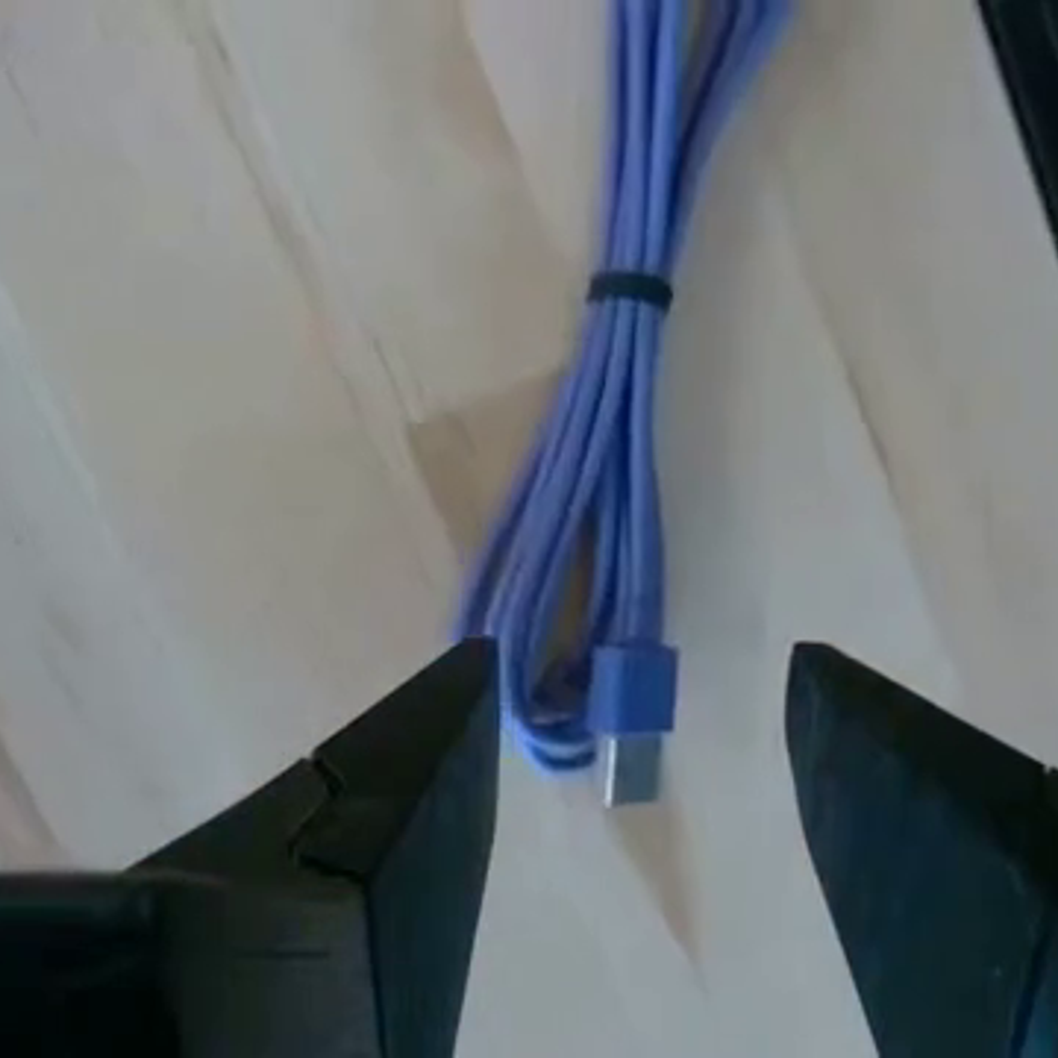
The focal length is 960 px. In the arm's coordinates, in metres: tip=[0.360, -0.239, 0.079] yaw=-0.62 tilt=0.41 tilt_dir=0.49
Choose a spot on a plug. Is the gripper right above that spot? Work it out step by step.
Plug: at (636, 706)
Going straight down, the gripper lands at: (557, 652)
Error right in the image ~ 0.013 m
Error up in the image ~ -0.009 m
Image right, in the arm's axes = (cos(yaw), sin(yaw)) = (cos(-0.62), sin(-0.62)) = (0.814, -0.581)
Image up, in the arm's axes = (-sin(yaw), cos(yaw)) = (0.581, 0.814)
Move = error right * image right + error up * image up = 0.013 * (0.814, -0.581) + (-0.009) * (0.581, 0.814) = (0.005, -0.015) m
New position = tip + move = (0.360, -0.239) + (0.005, -0.015) = (0.365, -0.254) m
Distance to move = sqrt(0.005**2 + (-0.015)**2) = 0.016 m
Lined up (within 0.02 m)? 0.016 < 0.02, so yes
